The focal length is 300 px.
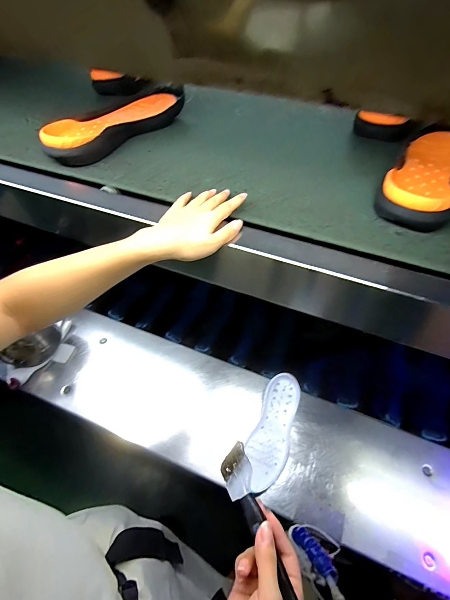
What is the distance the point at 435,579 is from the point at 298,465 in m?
0.262

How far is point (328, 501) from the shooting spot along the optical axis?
0.576 m

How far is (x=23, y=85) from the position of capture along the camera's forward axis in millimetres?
628

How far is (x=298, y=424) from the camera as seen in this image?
0.655m

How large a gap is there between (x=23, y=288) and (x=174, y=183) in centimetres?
26.3

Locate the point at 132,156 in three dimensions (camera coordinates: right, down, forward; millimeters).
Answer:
(-162, -252, 510)

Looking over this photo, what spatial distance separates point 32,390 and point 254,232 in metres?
0.638

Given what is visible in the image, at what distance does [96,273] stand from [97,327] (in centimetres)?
50.3

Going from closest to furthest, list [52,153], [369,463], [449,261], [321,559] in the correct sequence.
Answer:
[449,261], [321,559], [52,153], [369,463]

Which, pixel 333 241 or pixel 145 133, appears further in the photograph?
pixel 145 133

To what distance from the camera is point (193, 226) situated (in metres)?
0.366

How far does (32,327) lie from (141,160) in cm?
32.4

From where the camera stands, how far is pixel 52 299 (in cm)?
33.7

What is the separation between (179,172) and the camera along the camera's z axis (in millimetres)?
479

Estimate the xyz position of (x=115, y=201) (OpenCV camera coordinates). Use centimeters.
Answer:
(-16.4, -14.8, 44.1)

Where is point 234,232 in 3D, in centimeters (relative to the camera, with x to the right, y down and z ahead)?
(1.2, -8.9, 38.5)

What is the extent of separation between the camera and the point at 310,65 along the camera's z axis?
114 mm

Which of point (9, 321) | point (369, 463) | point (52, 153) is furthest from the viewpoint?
point (369, 463)

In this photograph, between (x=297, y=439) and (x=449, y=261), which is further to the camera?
(x=297, y=439)

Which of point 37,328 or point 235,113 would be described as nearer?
point 37,328

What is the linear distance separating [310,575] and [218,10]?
30.48 inches

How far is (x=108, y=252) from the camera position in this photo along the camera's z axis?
14.03 inches

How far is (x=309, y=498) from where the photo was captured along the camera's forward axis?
577 mm
